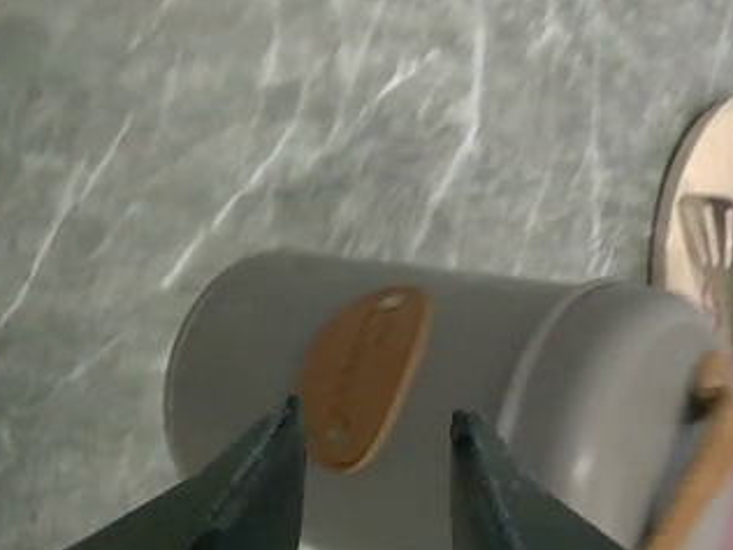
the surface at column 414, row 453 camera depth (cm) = 25
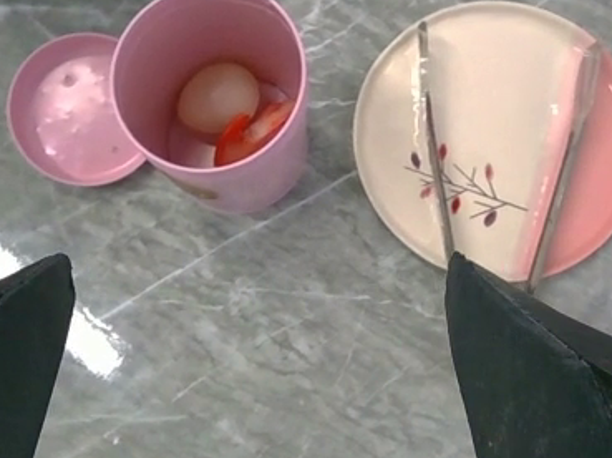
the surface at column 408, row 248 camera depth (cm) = 48
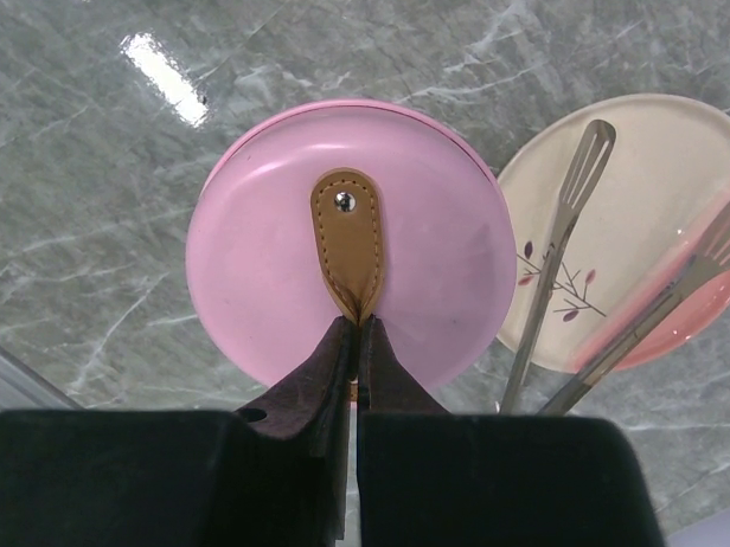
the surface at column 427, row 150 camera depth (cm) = 12
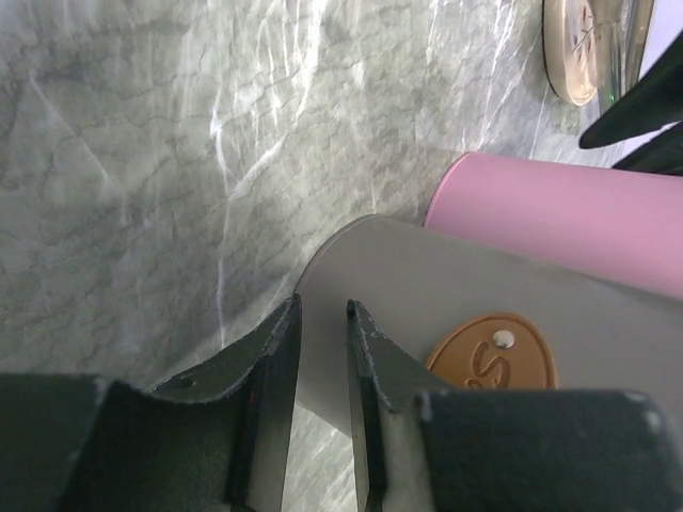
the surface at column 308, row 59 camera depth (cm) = 15
